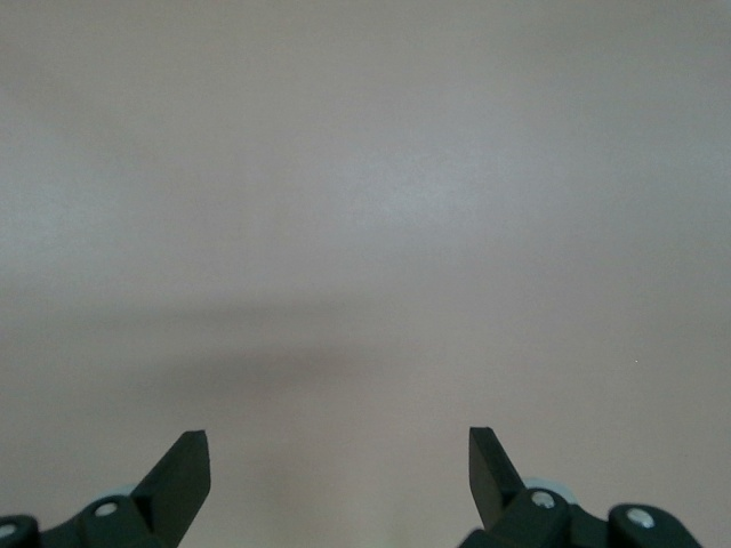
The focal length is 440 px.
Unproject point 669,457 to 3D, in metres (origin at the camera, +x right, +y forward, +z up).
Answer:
(0.464, 0.673, -0.279)

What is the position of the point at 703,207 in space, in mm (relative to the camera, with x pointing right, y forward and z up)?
(489, 640, 100)

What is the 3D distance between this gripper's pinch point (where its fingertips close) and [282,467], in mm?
561

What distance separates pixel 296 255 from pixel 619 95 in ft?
1.689

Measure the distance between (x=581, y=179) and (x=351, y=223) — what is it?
1.111 feet

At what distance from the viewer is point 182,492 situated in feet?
0.422

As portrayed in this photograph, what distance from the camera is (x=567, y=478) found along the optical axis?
67.2 centimetres

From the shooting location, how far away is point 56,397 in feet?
2.122

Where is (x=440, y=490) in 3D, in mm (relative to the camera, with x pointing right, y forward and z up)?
(110, 670, -327)

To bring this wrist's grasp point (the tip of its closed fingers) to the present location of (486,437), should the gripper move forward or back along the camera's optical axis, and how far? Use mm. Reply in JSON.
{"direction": "back", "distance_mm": 25}

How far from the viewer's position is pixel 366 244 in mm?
638

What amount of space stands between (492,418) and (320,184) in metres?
0.430

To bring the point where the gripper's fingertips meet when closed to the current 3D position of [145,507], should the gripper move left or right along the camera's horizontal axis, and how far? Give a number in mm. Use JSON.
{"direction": "left", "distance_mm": 47}

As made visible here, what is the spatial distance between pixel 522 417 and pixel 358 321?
11.33 inches

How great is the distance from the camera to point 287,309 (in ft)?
2.109

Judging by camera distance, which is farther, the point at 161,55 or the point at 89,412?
the point at 89,412

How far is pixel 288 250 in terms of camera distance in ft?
2.086

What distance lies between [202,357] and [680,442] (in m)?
0.734

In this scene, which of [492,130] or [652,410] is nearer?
[492,130]

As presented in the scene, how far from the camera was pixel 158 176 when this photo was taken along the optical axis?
0.623 meters

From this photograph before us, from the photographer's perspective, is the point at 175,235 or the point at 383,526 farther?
the point at 383,526

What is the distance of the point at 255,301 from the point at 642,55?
0.654 meters

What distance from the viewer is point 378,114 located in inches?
24.44

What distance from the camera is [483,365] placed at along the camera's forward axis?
655 mm

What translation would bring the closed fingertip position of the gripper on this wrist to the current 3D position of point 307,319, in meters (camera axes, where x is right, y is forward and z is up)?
(-0.077, 0.481, -0.003)
